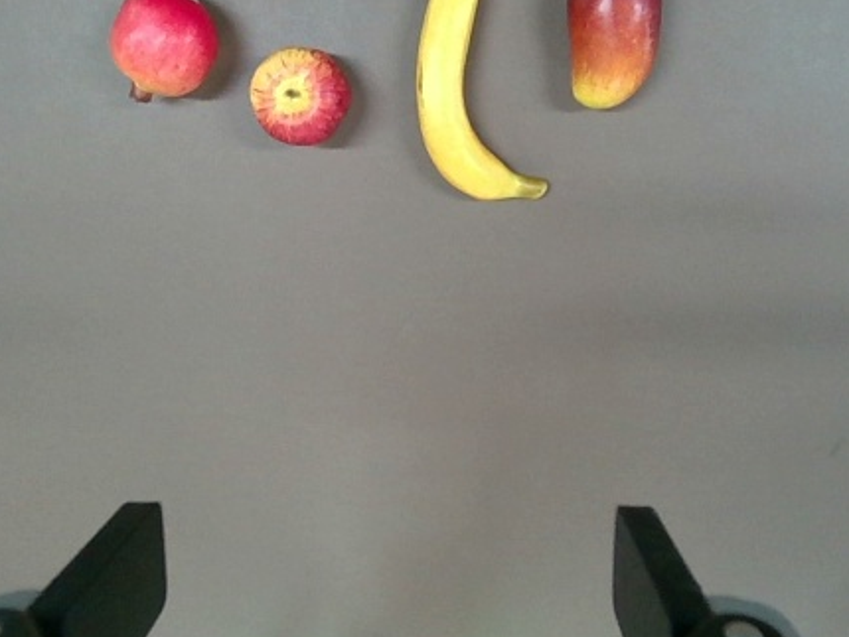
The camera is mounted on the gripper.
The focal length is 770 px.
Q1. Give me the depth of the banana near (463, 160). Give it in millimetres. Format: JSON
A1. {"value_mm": 580}

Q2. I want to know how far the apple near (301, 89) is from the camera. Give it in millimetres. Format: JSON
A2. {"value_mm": 551}

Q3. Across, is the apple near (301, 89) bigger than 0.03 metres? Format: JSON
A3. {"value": true}

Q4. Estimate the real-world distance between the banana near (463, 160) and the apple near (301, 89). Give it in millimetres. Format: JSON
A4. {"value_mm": 130}

